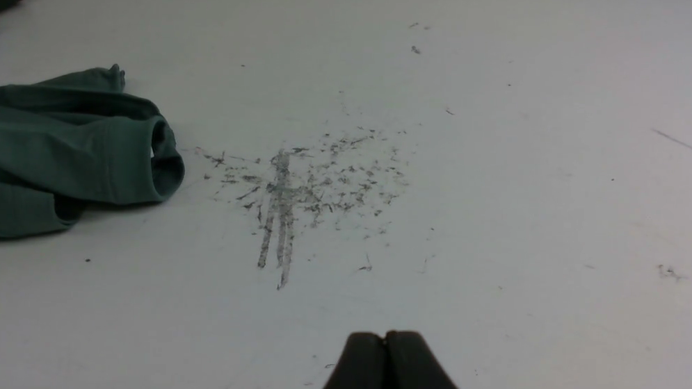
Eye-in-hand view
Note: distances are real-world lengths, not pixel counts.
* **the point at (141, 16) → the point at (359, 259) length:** 50.3 centimeters
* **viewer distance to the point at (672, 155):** 42.7 centimeters
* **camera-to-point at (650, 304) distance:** 31.2 centimeters
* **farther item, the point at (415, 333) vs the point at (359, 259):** The point at (359, 259)
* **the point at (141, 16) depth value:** 72.9 centimeters
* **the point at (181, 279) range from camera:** 34.8 centimeters
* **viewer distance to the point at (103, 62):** 61.8 centimeters
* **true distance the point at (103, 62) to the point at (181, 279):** 35.1 centimeters
